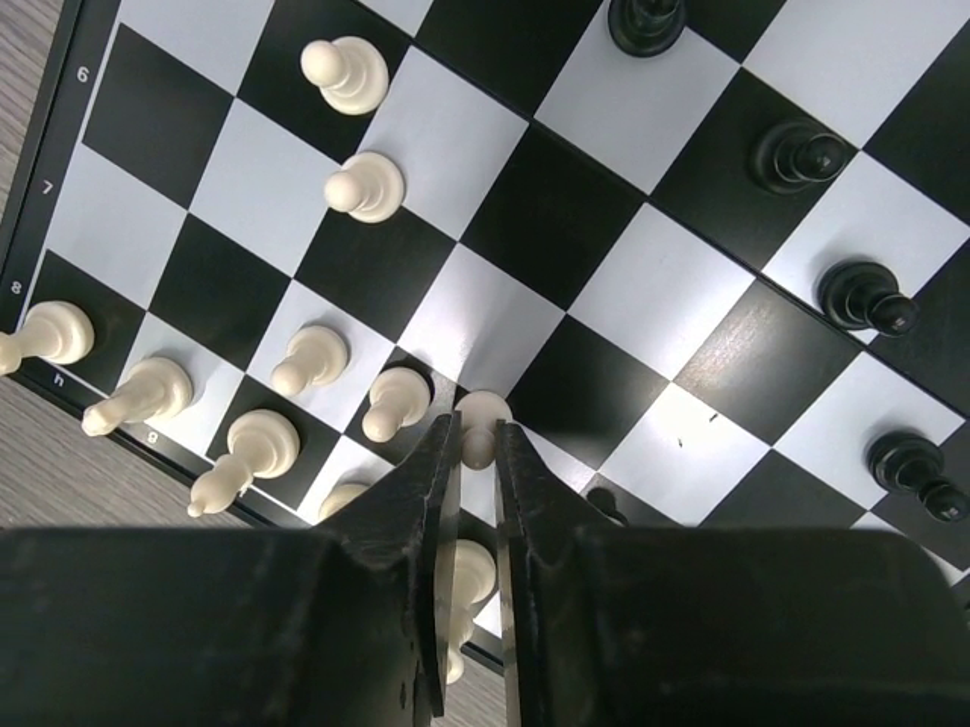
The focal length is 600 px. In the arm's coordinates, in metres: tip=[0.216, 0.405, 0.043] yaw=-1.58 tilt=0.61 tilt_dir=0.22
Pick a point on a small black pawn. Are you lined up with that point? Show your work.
Small black pawn: pixel (860, 296)
Spot straight below the gripper: (476, 434)
Gap right in the picture ≈ 0.083 m
Gap up in the picture ≈ 0.039 m
Picture right, in the arm's axes = (cos(yaw), sin(yaw)) = (cos(-1.58), sin(-1.58)) = (-0.009, -1.000)
Picture up, in the arm's axes = (-sin(yaw), cos(yaw)) = (1.000, -0.009)
Move = gap right × picture right + gap up × picture up = 0.083 × (-0.009, -1.000) + 0.039 × (1.000, -0.009) = (0.038, -0.083) m
Target = tip + move = (0.216, 0.405) + (0.038, -0.083) = (0.254, 0.322) m
Distance to move = √(0.038² + (-0.083)²) = 0.091 m
Lined up (within 0.02 m)? 0.091 ≥ 0.02, so no
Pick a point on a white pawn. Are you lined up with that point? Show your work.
White pawn: pixel (264, 439)
Spot straight below the gripper: (476, 434)
Gap right in the picture ≈ -0.057 m
Gap up in the picture ≈ -0.006 m
Picture right, in the arm's axes = (cos(yaw), sin(yaw)) = (cos(-1.58), sin(-1.58)) = (-0.009, -1.000)
Picture up, in the arm's axes = (-sin(yaw), cos(yaw)) = (1.000, -0.009)
Move = gap right × picture right + gap up × picture up = -0.057 × (-0.009, -1.000) + (-0.006) × (1.000, -0.009) = (-0.005, 0.057) m
Target = tip + move = (0.216, 0.405) + (-0.005, 0.057) = (0.211, 0.462) m
Distance to move = √((-0.005)² + 0.057²) = 0.057 m
Lined up (within 0.02 m)? 0.057 ≥ 0.02, so no
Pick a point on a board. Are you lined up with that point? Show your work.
Board: pixel (584, 261)
Spot straight below the gripper: (476, 434)
Gap right in the picture ≈ 0.025 m
Gap up in the picture ≈ 0.043 m
Picture right, in the arm's axes = (cos(yaw), sin(yaw)) = (cos(-1.58), sin(-1.58)) = (-0.009, -1.000)
Picture up, in the arm's axes = (-sin(yaw), cos(yaw)) = (1.000, -0.009)
Move = gap right × picture right + gap up × picture up = 0.025 × (-0.009, -1.000) + 0.043 × (1.000, -0.009) = (0.043, -0.025) m
Target = tip + move = (0.216, 0.405) + (0.043, -0.025) = (0.259, 0.380) m
Distance to move = √(0.043² + (-0.025)²) = 0.050 m
Lined up (within 0.02 m)? 0.050 ≥ 0.02, so no
